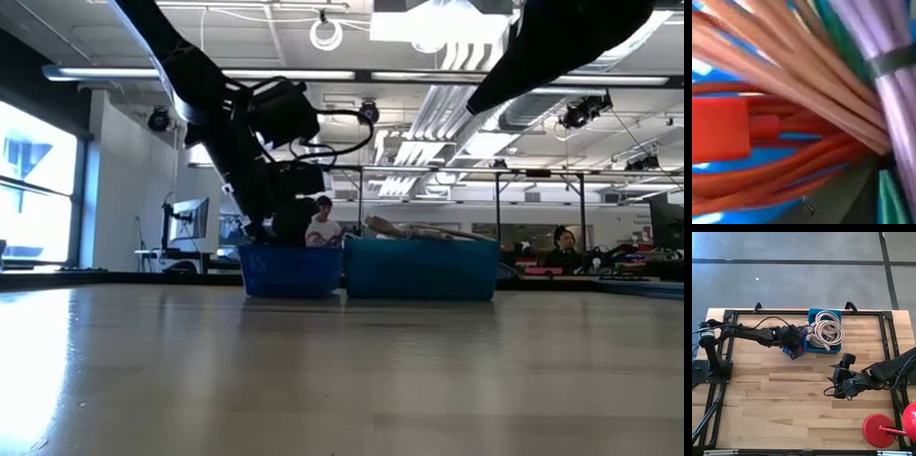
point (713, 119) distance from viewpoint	10.0 cm
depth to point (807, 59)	9.5 cm
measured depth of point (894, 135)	8.8 cm
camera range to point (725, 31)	10.0 cm
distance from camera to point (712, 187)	10.0 cm
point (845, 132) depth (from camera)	10.8 cm
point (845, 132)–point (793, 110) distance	1.6 cm
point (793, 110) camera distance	10.8 cm
